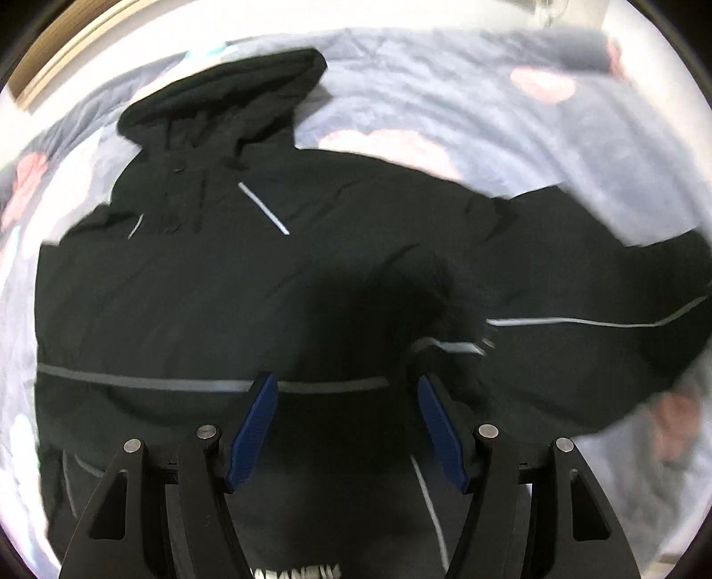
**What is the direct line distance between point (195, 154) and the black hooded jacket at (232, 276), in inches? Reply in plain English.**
The actual distance between point (195, 154) and the black hooded jacket at (232, 276) is close to 6.4 in.

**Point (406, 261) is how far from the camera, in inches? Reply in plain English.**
From the lens, point (406, 261) is about 7.8 in away.

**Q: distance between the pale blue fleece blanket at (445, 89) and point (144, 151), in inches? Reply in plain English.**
The actual distance between the pale blue fleece blanket at (445, 89) and point (144, 151) is close to 16.8 in.

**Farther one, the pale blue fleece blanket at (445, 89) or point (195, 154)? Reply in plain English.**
Between the pale blue fleece blanket at (445, 89) and point (195, 154), the greater distance from the camera belongs to the pale blue fleece blanket at (445, 89).

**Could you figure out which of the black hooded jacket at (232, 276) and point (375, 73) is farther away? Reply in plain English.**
Looking at the black hooded jacket at (232, 276) and point (375, 73), the one further back is point (375, 73).

